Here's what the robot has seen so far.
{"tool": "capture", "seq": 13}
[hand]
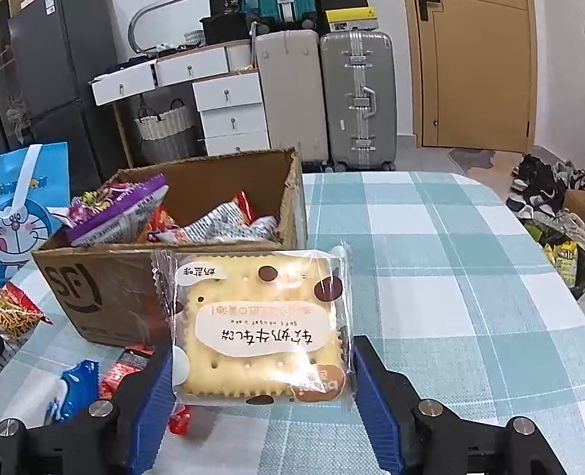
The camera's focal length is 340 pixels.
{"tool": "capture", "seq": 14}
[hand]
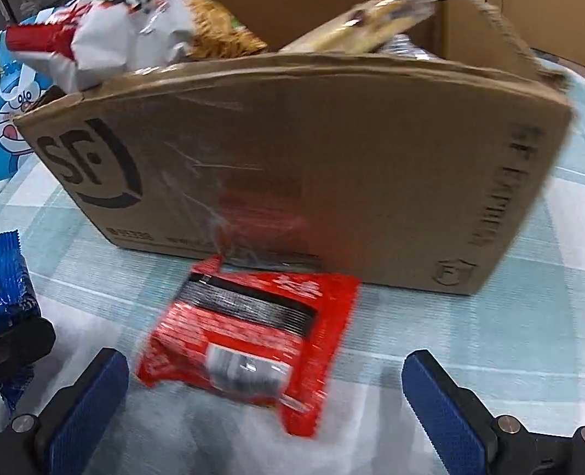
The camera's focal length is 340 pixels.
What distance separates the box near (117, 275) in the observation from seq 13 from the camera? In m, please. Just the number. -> 0.20
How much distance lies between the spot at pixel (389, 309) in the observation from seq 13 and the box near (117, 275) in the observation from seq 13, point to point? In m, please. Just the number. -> 0.22
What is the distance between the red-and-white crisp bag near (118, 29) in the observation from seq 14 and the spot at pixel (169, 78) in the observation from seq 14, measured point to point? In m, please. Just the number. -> 0.04
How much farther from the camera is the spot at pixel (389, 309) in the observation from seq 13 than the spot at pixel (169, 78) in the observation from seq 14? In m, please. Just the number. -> 0.18
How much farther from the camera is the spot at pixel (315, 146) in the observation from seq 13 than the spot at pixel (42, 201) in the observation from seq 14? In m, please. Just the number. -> 1.59
